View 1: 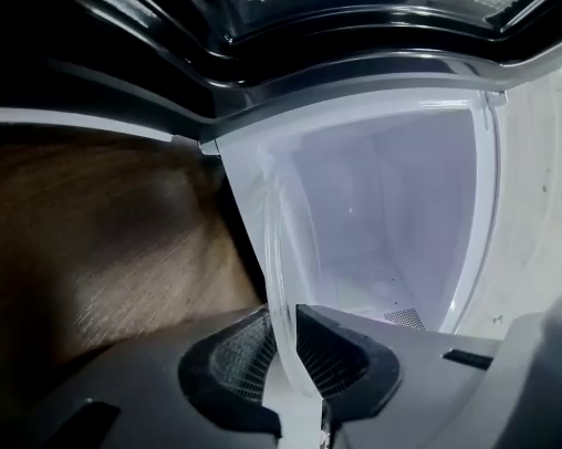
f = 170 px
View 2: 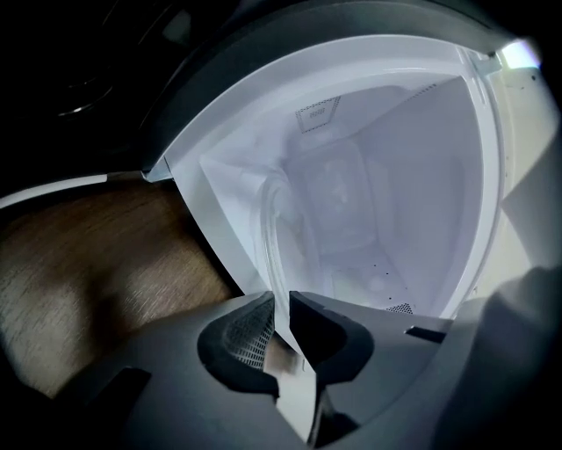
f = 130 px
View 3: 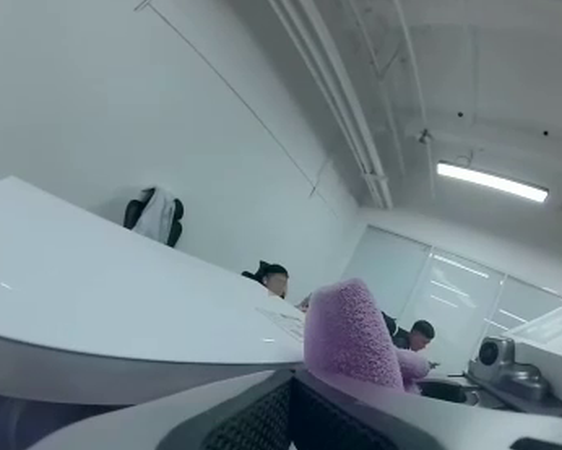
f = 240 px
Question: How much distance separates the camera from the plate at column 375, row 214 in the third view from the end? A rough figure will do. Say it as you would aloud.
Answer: three hundred fifty-four millimetres

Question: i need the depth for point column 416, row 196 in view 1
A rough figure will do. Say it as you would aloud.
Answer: two hundred thirty-two millimetres

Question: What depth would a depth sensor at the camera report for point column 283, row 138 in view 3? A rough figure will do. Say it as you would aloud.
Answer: two thousand four hundred seventy millimetres

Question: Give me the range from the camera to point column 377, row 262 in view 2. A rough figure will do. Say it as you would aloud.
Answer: two hundred fifty-eight millimetres

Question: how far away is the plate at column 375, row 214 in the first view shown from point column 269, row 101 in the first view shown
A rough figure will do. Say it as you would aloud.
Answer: three hundred sixty-one millimetres

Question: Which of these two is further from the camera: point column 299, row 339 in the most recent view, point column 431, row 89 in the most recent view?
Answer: point column 431, row 89 in the most recent view

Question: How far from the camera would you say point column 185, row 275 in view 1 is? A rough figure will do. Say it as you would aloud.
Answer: ninety-five millimetres

